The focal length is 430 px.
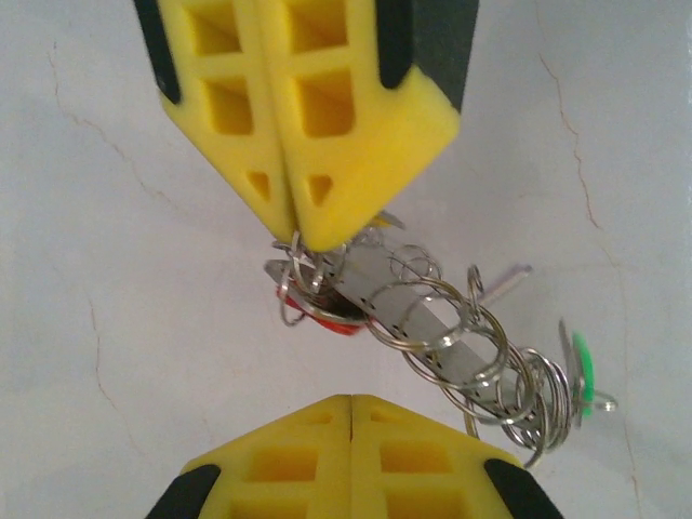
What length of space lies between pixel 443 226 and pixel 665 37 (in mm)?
137

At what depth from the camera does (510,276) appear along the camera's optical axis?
22.2cm

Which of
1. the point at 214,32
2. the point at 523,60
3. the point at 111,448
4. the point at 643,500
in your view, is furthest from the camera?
the point at 111,448

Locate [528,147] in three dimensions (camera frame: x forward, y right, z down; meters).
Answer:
(0.222, 0.096, -0.059)

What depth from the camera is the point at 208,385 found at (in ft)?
0.956

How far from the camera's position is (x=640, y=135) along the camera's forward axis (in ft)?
0.669

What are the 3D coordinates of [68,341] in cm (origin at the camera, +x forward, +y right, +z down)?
(34.6, -22.8, 6.8)

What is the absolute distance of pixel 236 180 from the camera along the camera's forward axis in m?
0.082

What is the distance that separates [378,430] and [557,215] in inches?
7.20

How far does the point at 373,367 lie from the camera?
248 millimetres

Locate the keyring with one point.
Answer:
(460, 345)

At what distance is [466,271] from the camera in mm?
231

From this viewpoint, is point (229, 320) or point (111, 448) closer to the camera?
point (229, 320)

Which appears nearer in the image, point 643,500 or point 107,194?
point 643,500

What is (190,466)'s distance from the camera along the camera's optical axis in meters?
0.063

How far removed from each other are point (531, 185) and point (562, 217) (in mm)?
23

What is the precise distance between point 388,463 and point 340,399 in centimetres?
2.0

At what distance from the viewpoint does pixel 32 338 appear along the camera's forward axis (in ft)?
1.190
